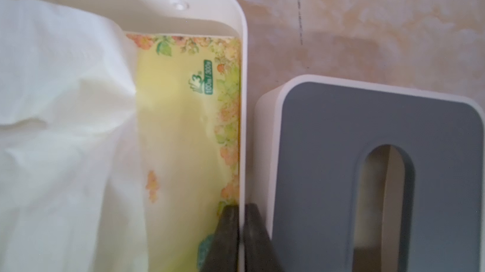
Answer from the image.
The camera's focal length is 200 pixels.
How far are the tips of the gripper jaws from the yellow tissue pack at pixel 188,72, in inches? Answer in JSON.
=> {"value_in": 2.8}
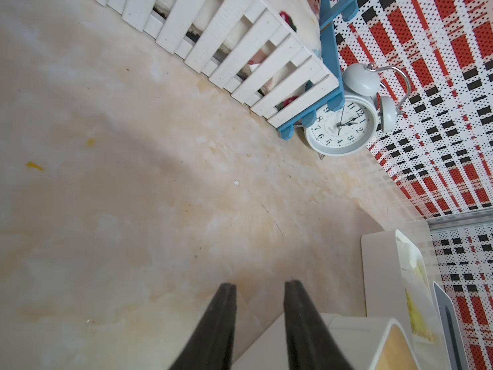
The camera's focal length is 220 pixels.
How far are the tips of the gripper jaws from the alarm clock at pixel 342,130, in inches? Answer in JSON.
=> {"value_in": 11.6}
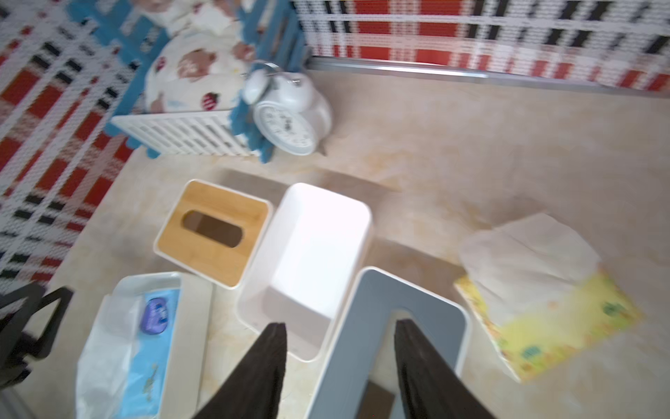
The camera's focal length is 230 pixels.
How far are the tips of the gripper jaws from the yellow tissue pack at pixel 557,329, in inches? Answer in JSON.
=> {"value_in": 11.6}
